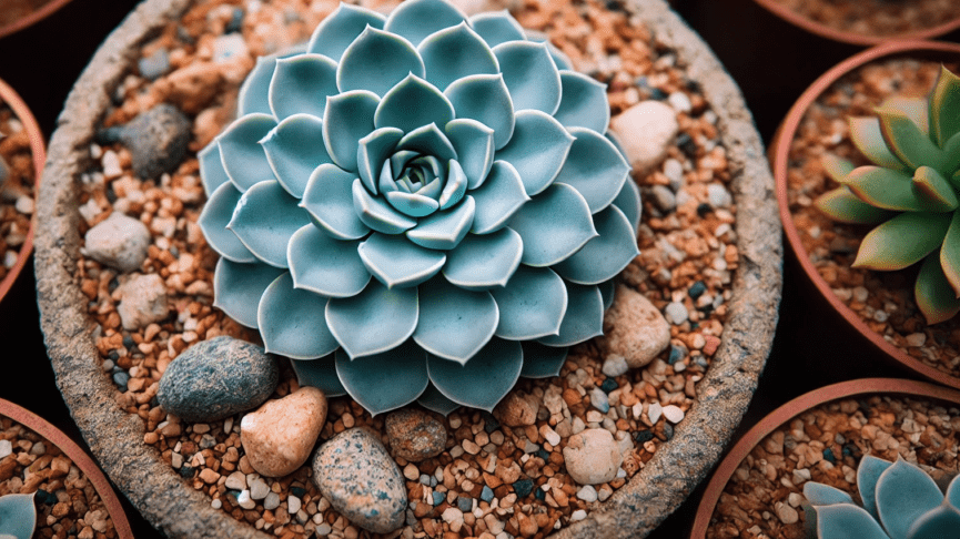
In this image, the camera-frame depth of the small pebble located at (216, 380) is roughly 9in.
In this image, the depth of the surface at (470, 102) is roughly 9in.
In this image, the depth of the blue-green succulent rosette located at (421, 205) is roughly 9in.
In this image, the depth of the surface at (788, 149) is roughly 11in.
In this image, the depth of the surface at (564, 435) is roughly 10in.
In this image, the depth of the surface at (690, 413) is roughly 9in.
